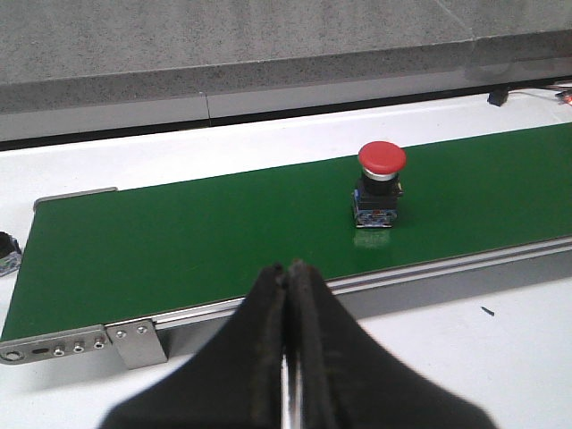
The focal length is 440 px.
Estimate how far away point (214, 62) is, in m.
0.558
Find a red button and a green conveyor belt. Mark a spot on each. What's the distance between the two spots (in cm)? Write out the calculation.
Red button: at (380, 156), depth: about 35.2 cm
Green conveyor belt: at (112, 256), depth: about 37.4 cm
Gap across the image: about 23.8 cm
Depth gap = 37.4 - 35.2 = 2.2 cm
Total distance = sqrt(gap across the image^2 + depth gap^2) = sqrt(23.8^2 + 2.2^2) = 23.9 cm
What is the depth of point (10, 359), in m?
0.323
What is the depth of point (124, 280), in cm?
35.7
